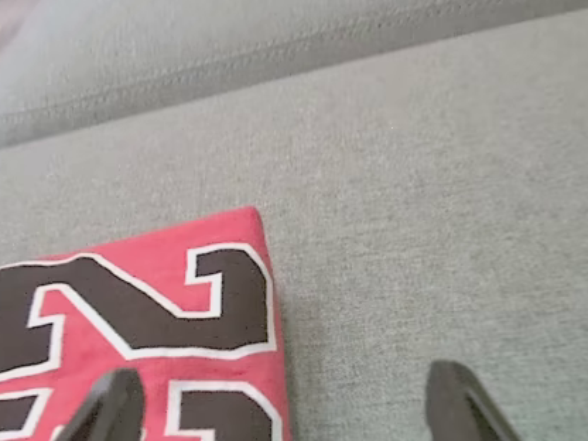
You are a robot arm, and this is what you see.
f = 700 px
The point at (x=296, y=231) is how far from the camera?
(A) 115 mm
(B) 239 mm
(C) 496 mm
B
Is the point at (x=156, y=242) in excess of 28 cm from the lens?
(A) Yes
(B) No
B
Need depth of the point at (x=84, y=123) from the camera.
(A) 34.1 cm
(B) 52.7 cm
B
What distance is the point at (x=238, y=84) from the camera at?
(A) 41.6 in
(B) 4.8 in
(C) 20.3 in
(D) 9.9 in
C
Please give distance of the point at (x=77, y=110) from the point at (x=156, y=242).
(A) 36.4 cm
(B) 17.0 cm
A
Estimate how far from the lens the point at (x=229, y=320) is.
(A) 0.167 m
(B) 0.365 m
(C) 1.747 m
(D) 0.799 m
A
